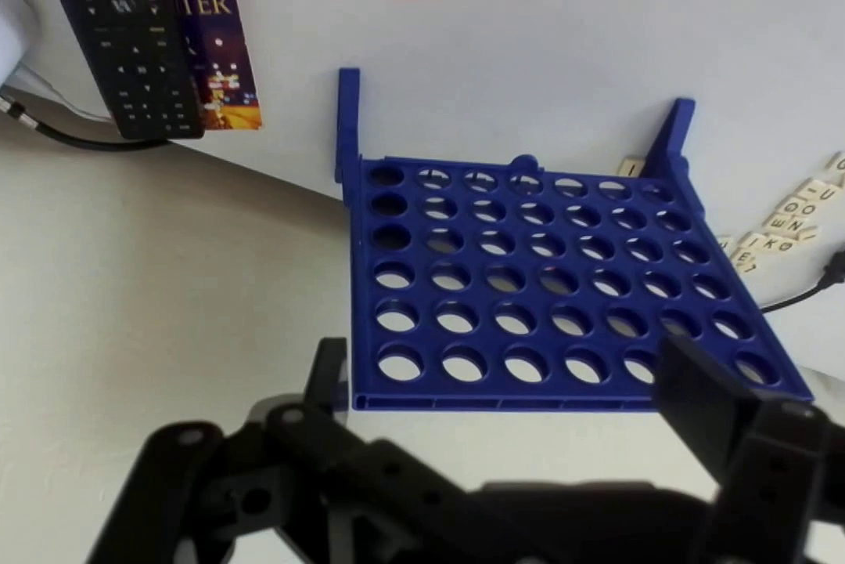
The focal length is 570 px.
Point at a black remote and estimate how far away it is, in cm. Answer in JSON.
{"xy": [127, 30], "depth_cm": 33.3}
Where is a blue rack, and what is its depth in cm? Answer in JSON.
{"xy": [530, 269], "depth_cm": 29.4}
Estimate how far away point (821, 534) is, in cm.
60.5
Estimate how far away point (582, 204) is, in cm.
33.9
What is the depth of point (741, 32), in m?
0.408
